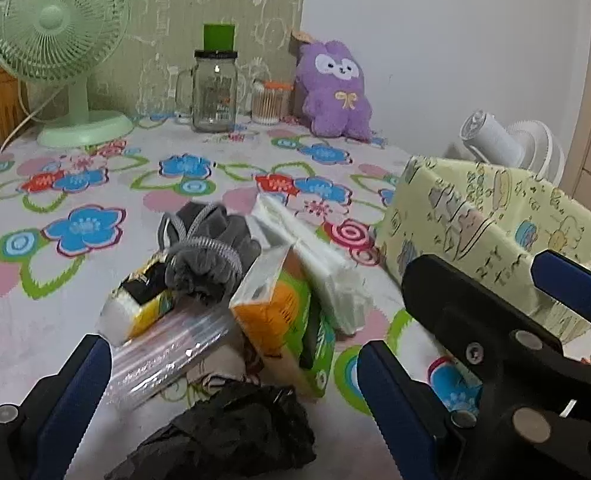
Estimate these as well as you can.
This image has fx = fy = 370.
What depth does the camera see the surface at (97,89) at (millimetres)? 613 millimetres
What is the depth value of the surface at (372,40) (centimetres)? 73.0 centimetres
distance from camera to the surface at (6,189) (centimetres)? 35.5 centimetres
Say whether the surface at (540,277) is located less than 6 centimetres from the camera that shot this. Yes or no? No
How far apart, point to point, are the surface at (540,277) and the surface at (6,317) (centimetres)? 33.3 centimetres
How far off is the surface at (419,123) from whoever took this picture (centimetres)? 87.9 centimetres
